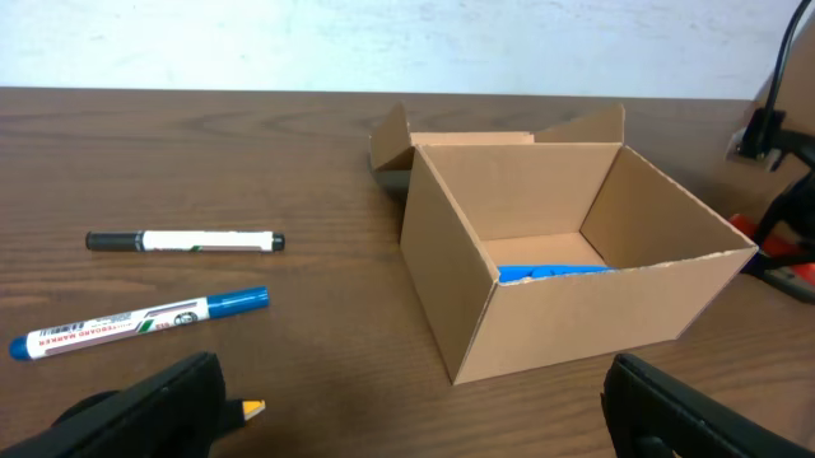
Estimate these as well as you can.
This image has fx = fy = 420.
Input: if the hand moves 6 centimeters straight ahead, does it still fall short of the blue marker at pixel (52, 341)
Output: Yes.
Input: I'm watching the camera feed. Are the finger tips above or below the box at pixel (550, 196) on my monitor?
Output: Below.
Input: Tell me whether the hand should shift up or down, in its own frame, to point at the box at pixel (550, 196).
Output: down
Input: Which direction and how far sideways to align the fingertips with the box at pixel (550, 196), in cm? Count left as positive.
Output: -12.5
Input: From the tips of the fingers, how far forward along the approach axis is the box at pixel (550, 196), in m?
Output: 0.276
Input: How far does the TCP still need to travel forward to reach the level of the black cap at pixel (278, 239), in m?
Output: 0.219
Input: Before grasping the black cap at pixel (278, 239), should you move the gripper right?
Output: No.
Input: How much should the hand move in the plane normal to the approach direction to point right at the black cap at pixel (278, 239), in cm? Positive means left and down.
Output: 10.5, 7.9
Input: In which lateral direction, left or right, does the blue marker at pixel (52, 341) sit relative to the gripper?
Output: left
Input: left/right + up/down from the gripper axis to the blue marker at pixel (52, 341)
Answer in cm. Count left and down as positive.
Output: 20.6, 9.0
